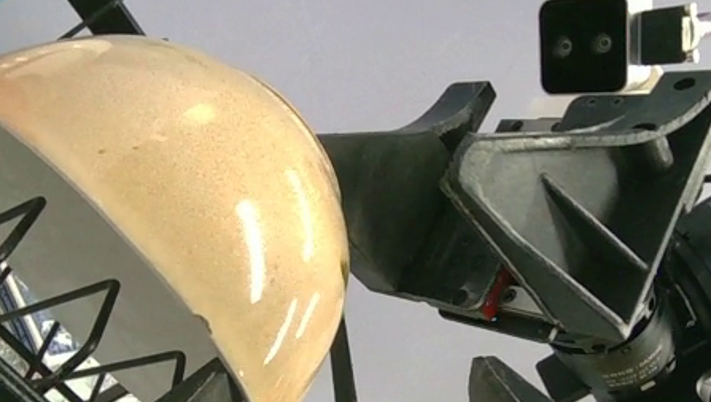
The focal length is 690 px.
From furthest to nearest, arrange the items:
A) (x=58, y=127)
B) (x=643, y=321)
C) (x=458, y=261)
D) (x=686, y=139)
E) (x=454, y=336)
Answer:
(x=454, y=336), (x=643, y=321), (x=458, y=261), (x=686, y=139), (x=58, y=127)

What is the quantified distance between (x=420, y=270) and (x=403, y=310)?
0.484m

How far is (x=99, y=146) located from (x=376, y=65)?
58.4 centimetres

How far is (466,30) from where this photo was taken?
2.209 feet

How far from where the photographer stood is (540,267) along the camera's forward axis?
187 mm

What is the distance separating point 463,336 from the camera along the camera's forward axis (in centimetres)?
74.1

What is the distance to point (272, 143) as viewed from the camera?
0.138m

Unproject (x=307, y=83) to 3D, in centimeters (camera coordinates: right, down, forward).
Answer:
(-4.7, -11.4, 69.1)

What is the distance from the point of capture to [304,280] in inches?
5.23

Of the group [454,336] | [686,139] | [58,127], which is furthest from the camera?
[454,336]

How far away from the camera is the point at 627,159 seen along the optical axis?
8.70 inches

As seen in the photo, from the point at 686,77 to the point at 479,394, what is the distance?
15.5cm

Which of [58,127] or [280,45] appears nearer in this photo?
[58,127]

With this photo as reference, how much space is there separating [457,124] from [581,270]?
0.302ft

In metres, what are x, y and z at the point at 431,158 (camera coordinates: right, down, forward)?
(0.030, -0.016, 0.270)

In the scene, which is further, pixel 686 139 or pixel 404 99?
pixel 404 99

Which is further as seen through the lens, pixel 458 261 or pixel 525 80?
pixel 525 80

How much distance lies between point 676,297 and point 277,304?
239 mm

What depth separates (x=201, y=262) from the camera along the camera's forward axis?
117 millimetres

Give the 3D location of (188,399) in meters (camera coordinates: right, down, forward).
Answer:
(-0.028, 0.033, 0.110)

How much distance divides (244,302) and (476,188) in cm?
7.6

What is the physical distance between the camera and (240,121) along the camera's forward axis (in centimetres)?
13.6

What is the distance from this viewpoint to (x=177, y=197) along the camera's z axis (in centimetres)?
11.8
